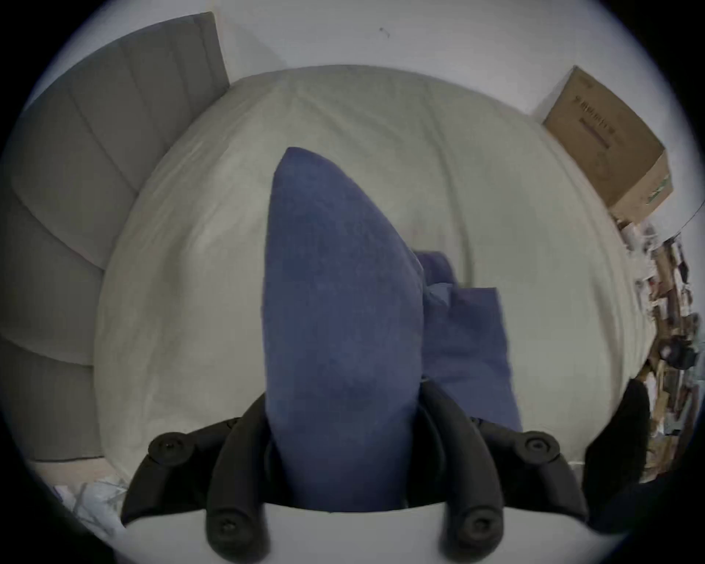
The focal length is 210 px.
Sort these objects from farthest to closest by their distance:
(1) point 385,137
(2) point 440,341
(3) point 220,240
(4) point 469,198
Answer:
(1) point 385,137
(4) point 469,198
(3) point 220,240
(2) point 440,341

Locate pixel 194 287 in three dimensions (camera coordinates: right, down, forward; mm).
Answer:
(-154, 4, 165)

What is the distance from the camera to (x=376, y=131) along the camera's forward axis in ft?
0.862

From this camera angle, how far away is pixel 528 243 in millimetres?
209

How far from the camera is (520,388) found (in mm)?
146

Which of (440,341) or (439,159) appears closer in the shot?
(440,341)

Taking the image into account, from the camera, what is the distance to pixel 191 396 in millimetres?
129

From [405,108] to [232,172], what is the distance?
0.340 meters

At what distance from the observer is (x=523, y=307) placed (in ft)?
0.578

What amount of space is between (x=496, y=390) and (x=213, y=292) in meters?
0.272

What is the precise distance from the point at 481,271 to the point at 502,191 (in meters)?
0.164

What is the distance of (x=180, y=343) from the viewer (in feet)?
0.476

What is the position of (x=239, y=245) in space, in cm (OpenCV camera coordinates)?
(-11.1, -3.7, 18.2)

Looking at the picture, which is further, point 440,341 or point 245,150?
point 245,150

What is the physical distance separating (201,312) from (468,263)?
0.260 metres

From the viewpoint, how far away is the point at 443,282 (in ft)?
0.580

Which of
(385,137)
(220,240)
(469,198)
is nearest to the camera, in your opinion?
(220,240)

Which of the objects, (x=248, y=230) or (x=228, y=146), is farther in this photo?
(x=228, y=146)

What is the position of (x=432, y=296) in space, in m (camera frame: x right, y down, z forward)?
(0.066, 0.011, 0.165)

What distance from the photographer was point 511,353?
15.8cm

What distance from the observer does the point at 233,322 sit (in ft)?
0.513

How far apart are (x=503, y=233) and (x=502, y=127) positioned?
1.412 ft

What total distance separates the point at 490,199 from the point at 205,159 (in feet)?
1.387
